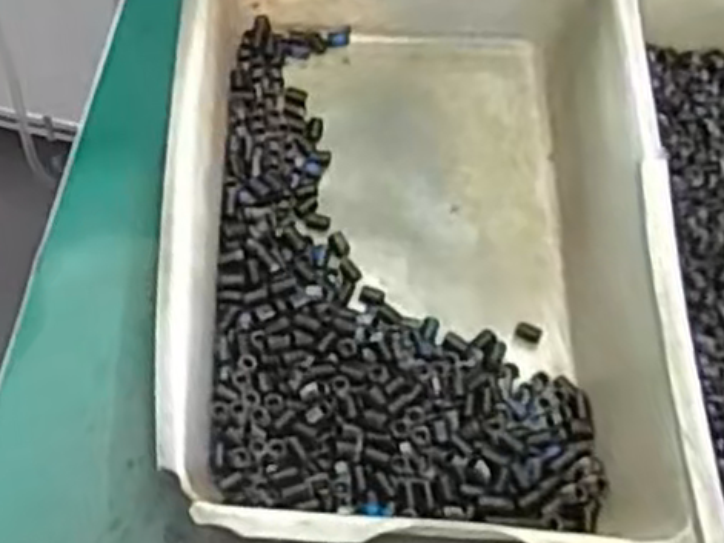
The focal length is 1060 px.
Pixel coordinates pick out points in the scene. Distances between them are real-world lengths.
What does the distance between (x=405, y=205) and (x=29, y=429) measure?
5.69 inches

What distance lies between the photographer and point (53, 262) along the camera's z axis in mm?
347

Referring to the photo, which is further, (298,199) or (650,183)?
(298,199)

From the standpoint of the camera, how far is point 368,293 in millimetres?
348

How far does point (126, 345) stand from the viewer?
12.96 inches

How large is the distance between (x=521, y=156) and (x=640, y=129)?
57 mm

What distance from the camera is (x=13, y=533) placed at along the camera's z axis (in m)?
0.309

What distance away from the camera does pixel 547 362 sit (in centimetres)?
34.8

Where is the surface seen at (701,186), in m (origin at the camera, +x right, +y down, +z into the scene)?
(0.107, -0.027, 0.363)

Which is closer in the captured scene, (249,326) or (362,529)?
(362,529)

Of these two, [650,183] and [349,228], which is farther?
[349,228]

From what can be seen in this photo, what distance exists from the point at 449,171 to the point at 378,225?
3.3 centimetres

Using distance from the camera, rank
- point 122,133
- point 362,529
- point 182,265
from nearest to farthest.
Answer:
point 362,529 → point 182,265 → point 122,133

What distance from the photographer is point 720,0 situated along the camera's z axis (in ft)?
1.222

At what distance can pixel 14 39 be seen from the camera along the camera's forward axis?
3.237 ft

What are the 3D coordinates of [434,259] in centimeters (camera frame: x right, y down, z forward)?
(2.3, -0.4, 35.9)

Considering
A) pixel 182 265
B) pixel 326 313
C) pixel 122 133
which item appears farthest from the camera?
pixel 122 133

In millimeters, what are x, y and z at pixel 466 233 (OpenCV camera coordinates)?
(34, -13, 366)

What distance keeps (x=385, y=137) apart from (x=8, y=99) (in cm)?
77.9

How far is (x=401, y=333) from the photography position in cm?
34.0

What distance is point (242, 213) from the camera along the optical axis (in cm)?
34.4

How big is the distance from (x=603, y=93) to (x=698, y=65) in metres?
0.055

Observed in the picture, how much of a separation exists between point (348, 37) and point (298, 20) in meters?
0.019
